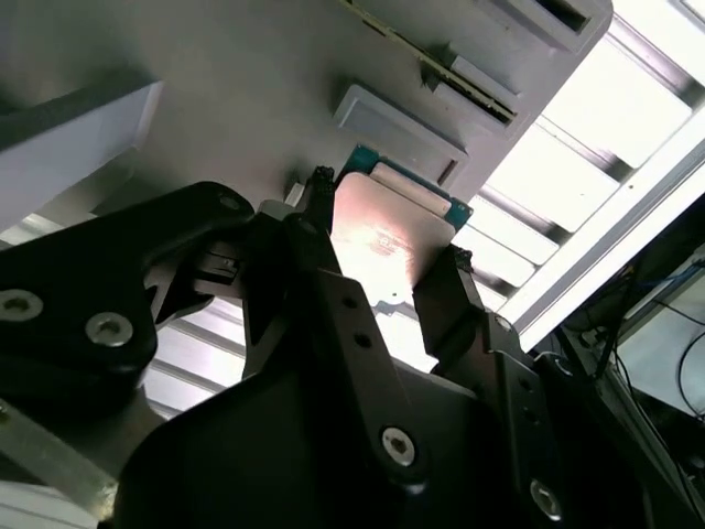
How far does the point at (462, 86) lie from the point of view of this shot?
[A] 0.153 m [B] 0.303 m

[A] 0.153 m

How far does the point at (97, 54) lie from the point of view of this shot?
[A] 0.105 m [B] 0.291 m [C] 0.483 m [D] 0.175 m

[D] 0.175 m

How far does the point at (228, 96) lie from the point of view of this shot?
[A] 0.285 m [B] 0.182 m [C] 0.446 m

[B] 0.182 m

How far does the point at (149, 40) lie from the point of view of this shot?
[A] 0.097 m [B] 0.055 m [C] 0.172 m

[C] 0.172 m

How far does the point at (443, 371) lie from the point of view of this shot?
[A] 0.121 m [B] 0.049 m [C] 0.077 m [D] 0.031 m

[A] 0.121 m

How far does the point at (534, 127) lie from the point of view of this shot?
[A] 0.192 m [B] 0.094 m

[A] 0.192 m

